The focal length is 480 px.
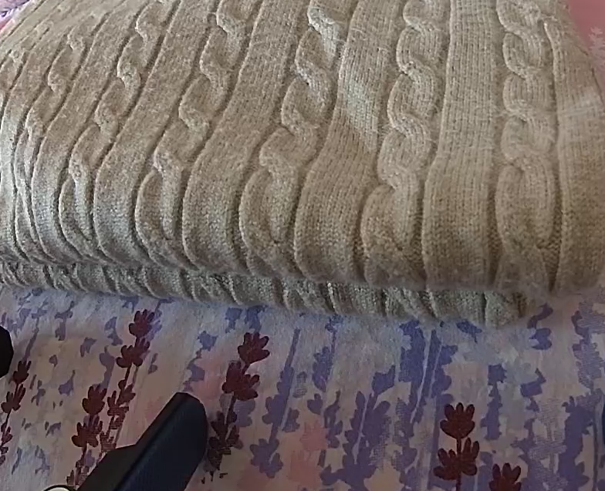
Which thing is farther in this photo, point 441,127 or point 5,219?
point 5,219

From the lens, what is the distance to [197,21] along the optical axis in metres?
0.136

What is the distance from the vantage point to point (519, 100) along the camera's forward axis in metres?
0.099

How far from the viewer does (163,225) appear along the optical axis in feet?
0.340

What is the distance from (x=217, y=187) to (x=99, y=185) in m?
0.034

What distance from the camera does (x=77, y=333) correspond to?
143 millimetres

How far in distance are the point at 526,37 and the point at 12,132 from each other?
159 mm

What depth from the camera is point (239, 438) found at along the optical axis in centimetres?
11.5

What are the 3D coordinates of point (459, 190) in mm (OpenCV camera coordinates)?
(29, -11, 85)

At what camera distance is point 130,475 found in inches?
3.09

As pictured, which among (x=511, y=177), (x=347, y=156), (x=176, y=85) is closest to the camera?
(x=511, y=177)

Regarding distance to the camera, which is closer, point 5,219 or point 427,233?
point 427,233

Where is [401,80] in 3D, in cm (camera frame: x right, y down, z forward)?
(2.4, -4.2, 11.4)

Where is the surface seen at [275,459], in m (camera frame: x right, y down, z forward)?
(-0.008, 0.053, 0.111)

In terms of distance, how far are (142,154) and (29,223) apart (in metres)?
0.044

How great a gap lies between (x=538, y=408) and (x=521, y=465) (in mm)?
16

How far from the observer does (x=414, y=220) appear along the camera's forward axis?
85mm

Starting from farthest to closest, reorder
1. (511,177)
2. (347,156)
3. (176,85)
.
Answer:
(176,85) → (347,156) → (511,177)

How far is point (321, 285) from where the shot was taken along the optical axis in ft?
0.381

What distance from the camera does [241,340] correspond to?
130 mm

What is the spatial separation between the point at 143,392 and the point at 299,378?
0.153ft

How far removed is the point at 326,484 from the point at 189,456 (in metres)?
0.034

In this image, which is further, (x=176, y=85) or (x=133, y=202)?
(x=176, y=85)
